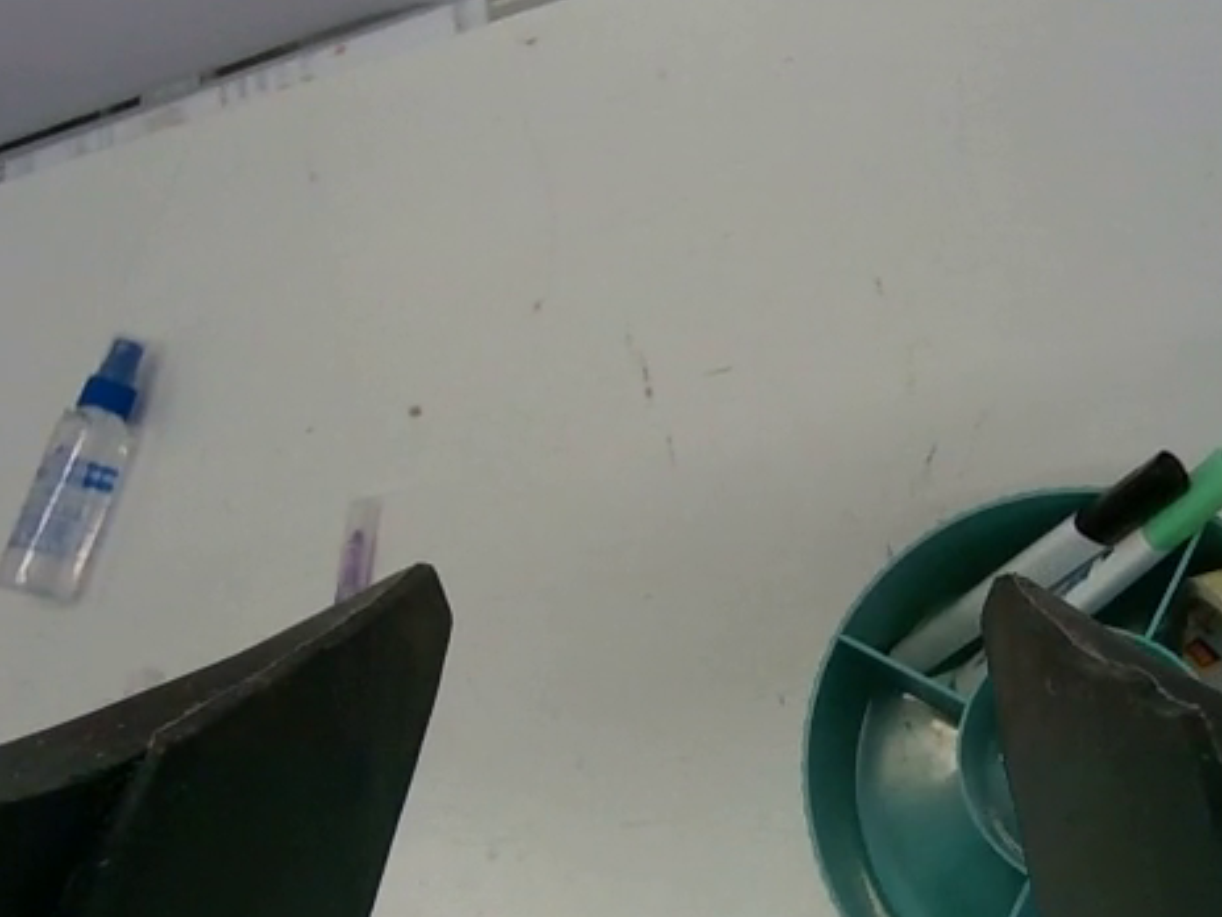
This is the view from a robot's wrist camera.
So which is further, the green-capped pen or the small blue-capped bottle?
The small blue-capped bottle.
how far is it the small blue-capped bottle @ (72, 480) to the green-capped pen @ (1173, 528)
Round it.
0.48m.
how long is the small blue-capped bottle
Round it.
0.13m.
